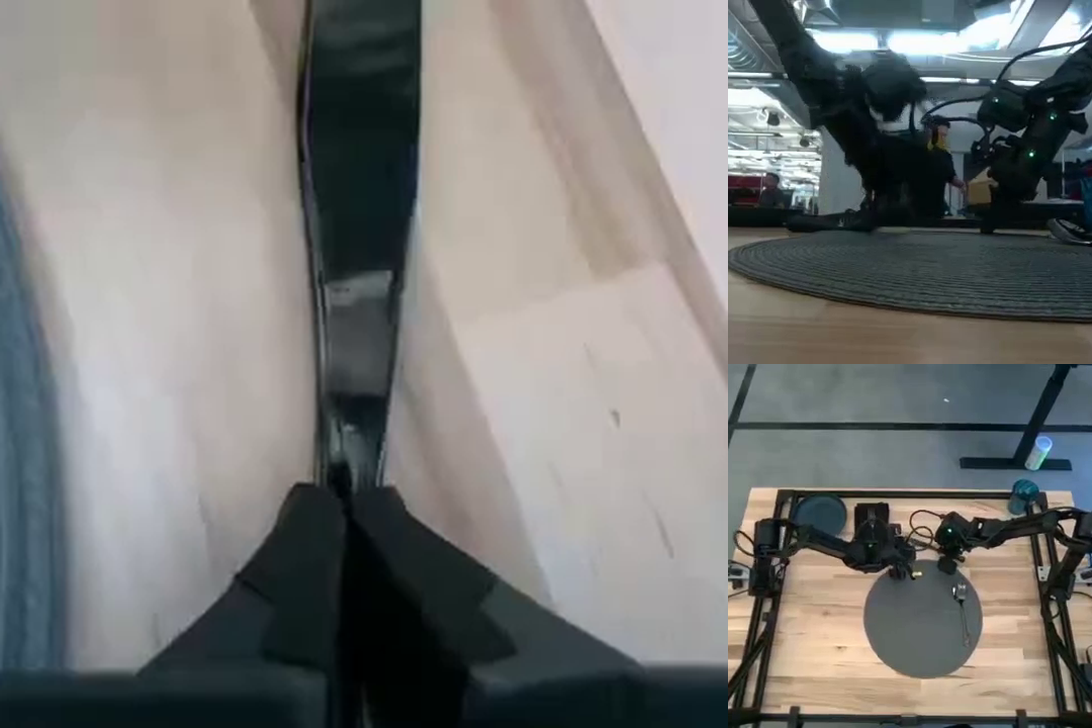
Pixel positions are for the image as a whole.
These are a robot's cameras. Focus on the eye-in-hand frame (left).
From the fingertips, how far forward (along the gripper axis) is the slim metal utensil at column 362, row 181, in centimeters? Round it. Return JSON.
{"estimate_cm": 2}

